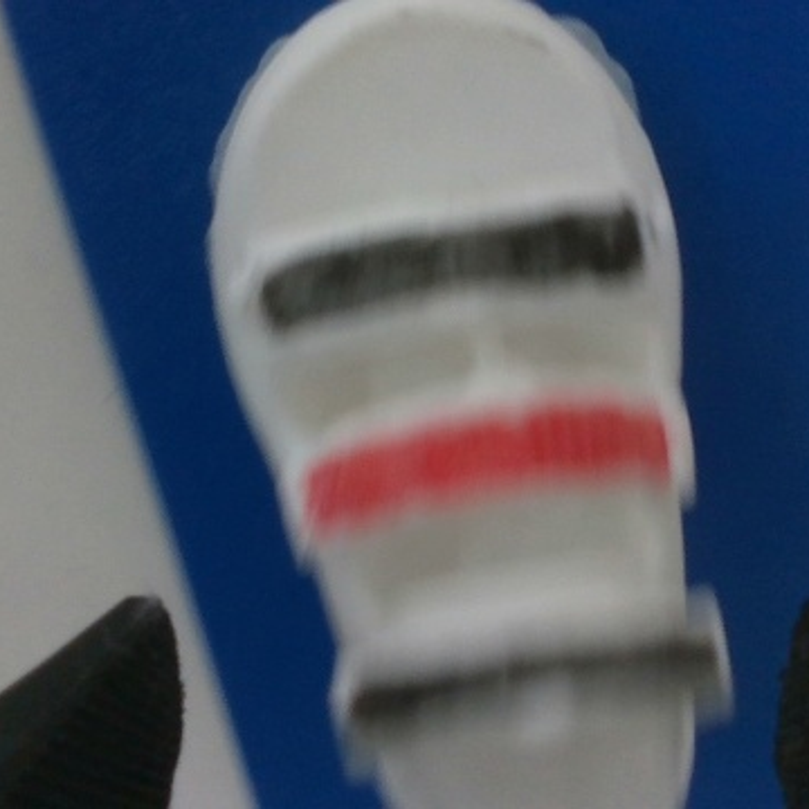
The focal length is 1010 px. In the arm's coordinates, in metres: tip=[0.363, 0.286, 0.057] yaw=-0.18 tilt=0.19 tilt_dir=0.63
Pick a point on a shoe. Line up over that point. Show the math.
Shoe: pixel (461, 450)
Spot straight below the gripper: (474, 683)
Error right in the picture: about -0.001 m
Error up in the picture: about 0.027 m
Picture right, in the arm's axes = (cos(yaw), sin(yaw)) = (cos(-0.18), sin(-0.18)) = (0.984, -0.179)
Picture up, in the arm's axes = (-sin(yaw), cos(yaw)) = (0.179, 0.984)
Move = error right * picture right + error up * picture up = -0.001 * (0.984, -0.179) + 0.027 * (0.179, 0.984) = (0.004, 0.027) m
Target = tip + move = (0.363, 0.286) + (0.004, 0.027) = (0.367, 0.313) m
Length of the move = sqrt(0.004^2 + 0.027^2) = 0.027 m
Lined up before moving (within 0.02 m)? 0.027 >= 0.02, so no
